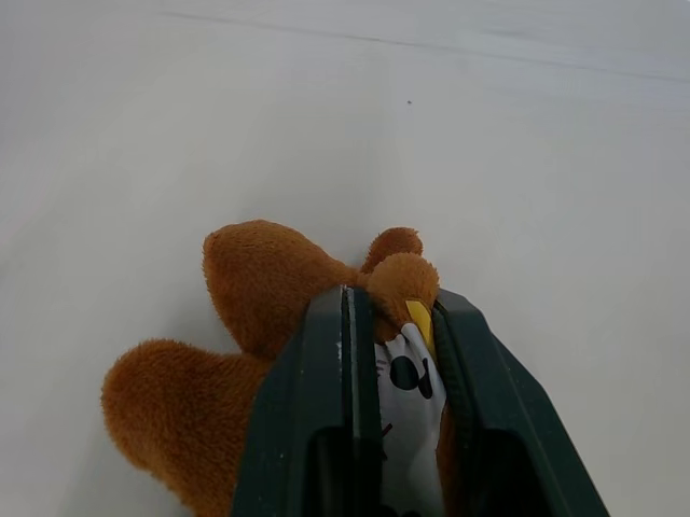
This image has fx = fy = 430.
### If you stretched a string from the surface at <311, 369> straight to the brown monkey plush seen at <271, 324>, how long would it be?
about 1.4 inches

### If you stretched a string from the surface at <357, 173> straight to the surface at <301, 323>, how long would it be?
about 3.6 inches

### If you stretched a string from the surface at <474, 500> straight to the surface at <378, 273>, how long would it be?
about 1.8 inches

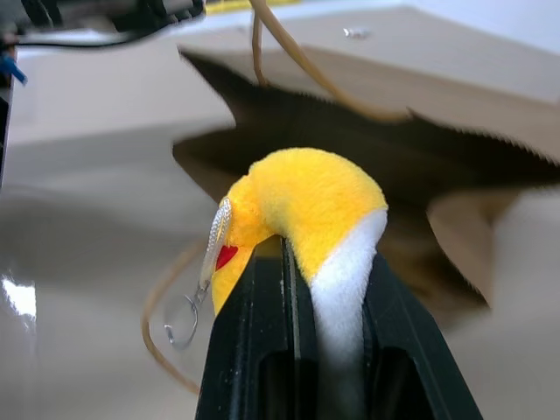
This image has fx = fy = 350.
### If you stretched a string from the surface at <58, 343> straight to the surface at <325, 279>, how long would it be?
about 6.9 inches

### If you stretched a string from the surface at <269, 257> straight to the surface at <378, 297>, how long would it be?
about 1.0 inches

### If you stretched a string from the surface at <353, 231> straight to the surface at <233, 301>, how long would it be?
about 1.1 inches

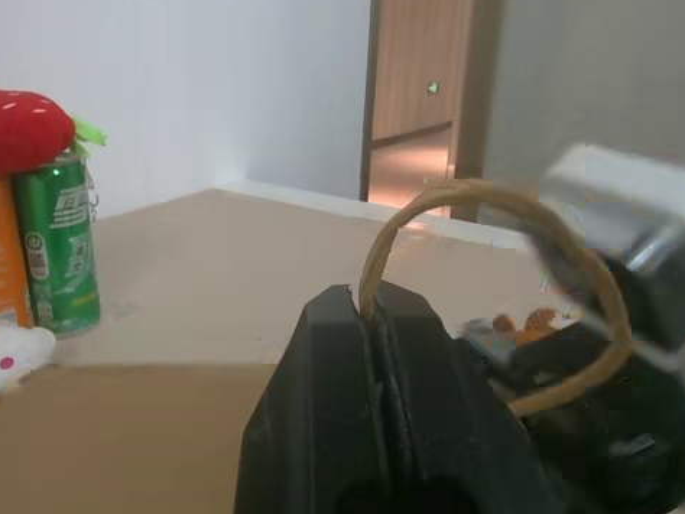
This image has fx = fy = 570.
### If you stretched a string from the surface at <5, 247> straight to the surface at <35, 127>, how long would it be?
about 3.6 inches

### If you stretched a string from the surface at <379, 324> straight to the surface at <182, 117>, how long would it be?
about 32.9 inches

### If you stretched a string from the surface at <242, 480> straight to the surface at <218, 98>, how long would it be?
about 35.7 inches

